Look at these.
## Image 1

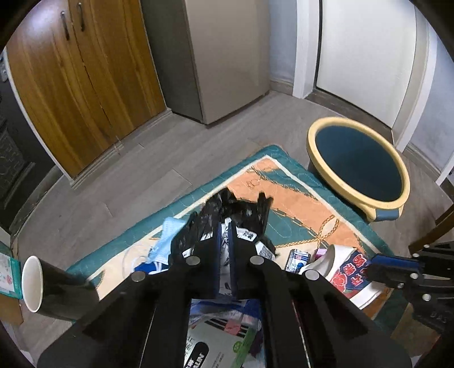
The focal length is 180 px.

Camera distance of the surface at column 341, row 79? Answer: 89 cm or so.
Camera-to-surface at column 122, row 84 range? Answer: Its depth is about 55 cm.
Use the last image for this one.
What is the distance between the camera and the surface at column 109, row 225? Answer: Depth: 52 cm.
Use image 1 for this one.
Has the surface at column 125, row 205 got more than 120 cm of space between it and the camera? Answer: no
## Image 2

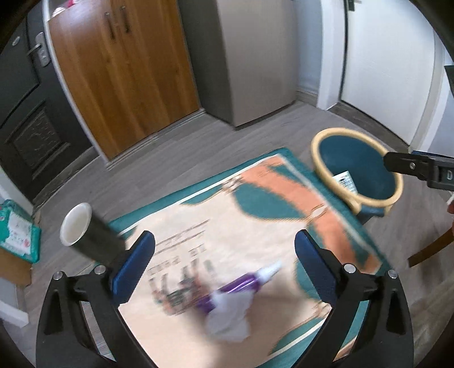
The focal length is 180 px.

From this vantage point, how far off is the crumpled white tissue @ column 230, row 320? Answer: I'd estimate 18 cm.
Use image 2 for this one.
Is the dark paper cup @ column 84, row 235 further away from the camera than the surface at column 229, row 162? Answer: no
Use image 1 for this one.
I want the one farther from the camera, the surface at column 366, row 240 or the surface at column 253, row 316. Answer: Farther: the surface at column 366, row 240
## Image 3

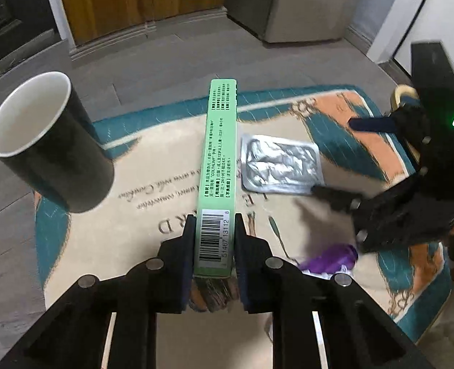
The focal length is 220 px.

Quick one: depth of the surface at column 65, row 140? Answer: Maybe 12 cm.
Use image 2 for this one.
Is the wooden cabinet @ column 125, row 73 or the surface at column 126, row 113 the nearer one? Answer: The wooden cabinet @ column 125, row 73, by the look of it.
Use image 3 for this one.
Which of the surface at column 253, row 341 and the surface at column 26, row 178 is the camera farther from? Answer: The surface at column 253, row 341, by depth.
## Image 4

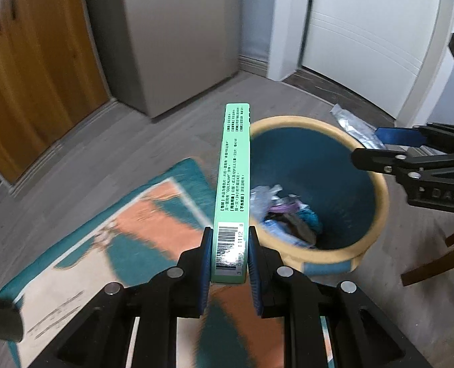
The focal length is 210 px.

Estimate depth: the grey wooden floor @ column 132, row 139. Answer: 71 cm.
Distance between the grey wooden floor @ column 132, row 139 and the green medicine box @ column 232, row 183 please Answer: Straight line: 71 cm.
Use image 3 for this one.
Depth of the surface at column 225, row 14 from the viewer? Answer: The depth is 73 cm.
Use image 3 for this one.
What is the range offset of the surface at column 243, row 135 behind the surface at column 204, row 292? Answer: Estimated 7 cm.
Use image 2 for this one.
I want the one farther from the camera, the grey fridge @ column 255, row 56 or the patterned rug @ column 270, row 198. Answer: The farther one is the grey fridge.
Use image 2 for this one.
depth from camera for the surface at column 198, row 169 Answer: It's 74 cm away.
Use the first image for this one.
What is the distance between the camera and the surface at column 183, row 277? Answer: Close to 7 cm.
